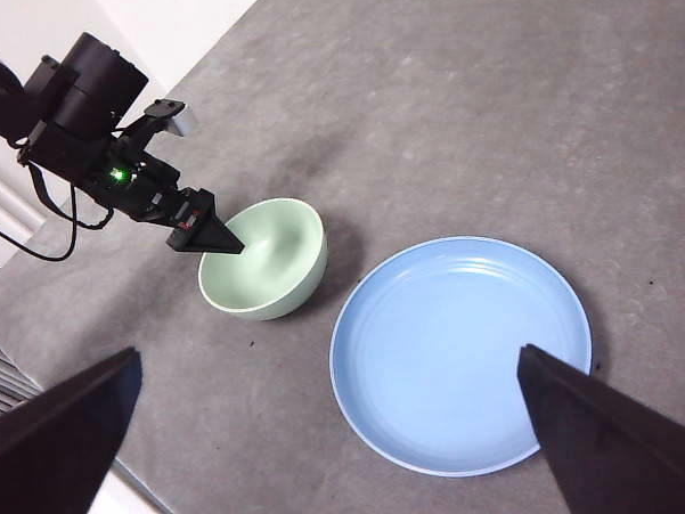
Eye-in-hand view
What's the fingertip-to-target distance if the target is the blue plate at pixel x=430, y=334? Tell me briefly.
About 12.6 inches straight-line.
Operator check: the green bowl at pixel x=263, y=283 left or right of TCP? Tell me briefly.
Left, I think.
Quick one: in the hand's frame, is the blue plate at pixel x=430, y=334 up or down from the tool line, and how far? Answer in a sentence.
Move 6.2 inches down.
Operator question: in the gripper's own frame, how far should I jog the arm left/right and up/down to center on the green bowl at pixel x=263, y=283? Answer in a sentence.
Go 2.7 inches left and 6.4 inches down.
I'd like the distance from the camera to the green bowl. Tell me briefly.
Estimated at 20.9 inches.
